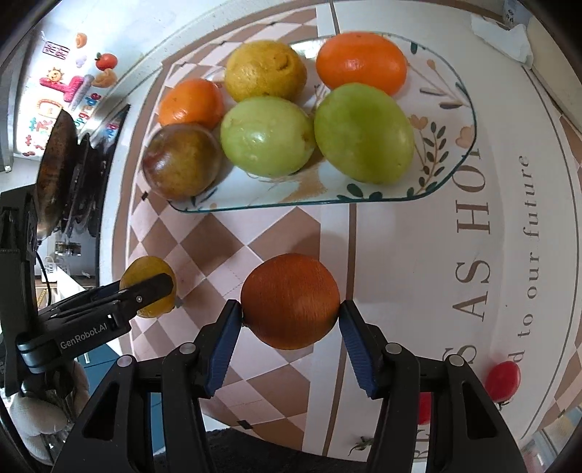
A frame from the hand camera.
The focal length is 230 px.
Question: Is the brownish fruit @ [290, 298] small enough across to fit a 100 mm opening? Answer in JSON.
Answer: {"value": true}

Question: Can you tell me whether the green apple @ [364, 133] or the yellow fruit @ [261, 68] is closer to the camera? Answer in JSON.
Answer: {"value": "green apple"}

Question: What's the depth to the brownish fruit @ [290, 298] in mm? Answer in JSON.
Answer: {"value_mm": 93}

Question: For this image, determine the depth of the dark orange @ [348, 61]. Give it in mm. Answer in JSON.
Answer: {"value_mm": 99}

